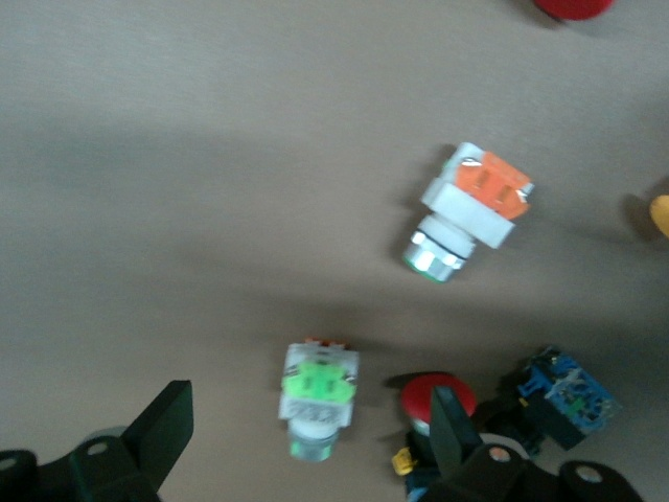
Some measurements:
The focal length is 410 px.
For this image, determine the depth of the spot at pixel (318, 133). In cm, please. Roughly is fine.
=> About 20 centimetres.
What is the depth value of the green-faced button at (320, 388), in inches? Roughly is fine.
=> About 8 inches.
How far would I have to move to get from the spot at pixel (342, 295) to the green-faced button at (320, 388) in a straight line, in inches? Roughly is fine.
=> About 2 inches.
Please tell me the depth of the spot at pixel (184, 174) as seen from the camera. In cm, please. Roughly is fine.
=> About 21 centimetres.
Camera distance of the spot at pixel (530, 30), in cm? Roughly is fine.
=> About 19 centimetres.
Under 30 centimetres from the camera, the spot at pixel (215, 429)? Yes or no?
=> Yes.
